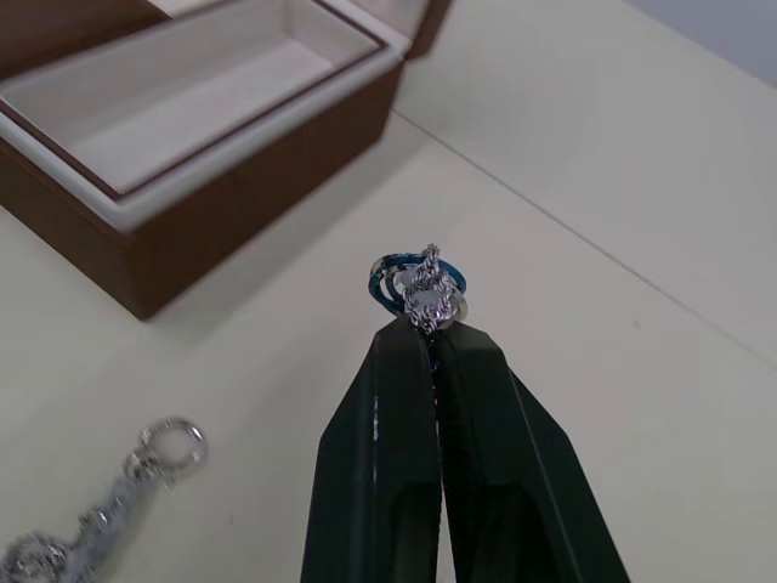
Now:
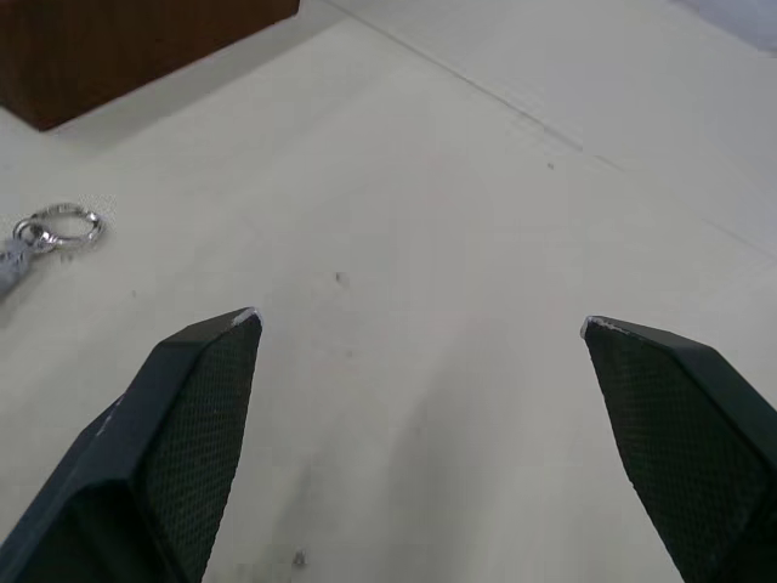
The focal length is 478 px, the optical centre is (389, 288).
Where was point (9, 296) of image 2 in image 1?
[122, 540]
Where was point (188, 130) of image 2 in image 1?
[281, 308]
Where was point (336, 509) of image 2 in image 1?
out of view
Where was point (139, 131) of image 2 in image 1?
[234, 313]
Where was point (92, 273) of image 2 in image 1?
[196, 503]
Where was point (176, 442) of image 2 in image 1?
on the gripper
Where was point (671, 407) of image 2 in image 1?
on the gripper
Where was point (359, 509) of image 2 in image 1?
out of view
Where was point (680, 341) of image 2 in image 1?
on the gripper
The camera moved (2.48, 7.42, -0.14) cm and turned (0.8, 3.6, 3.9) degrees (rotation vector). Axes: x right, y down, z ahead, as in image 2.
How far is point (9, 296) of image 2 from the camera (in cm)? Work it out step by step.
Match in image 1: (122, 540)
Lens distortion: small
With the camera's turn undone = (122, 540) rotated by (-0.8, -3.6, -3.9) degrees = (98, 578)
Disparity in y = 578 - 296 = 282 px
Pixels from centre = 578 - 288 = 290 px
Depth = (focal length * move down - pixels from centre * move ahead) / disparity = (478 * 7.42 - 290 * (-0.14)) / 282 = (3546.76 - (-40.6)) / 282 = 3587.36 / 282 = 12.7 cm
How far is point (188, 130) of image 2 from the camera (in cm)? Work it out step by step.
Match in image 1: (281, 308)
Lens distortion: small
With the camera's turn undone = (281, 308) rotated by (-0.8, -3.6, -3.9) degrees = (251, 324)
Disparity in y = 324 - 130 = 194 px
Pixels from centre = 324 - 288 = 36 px
Depth = (focal length * move down - pixels from centre * move ahead) / disparity = (478 * 7.42 - 36 * (-0.14)) / 194 = (3546.76 - (-5.04)) / 194 = 3551.8 / 194 = 18.3 cm
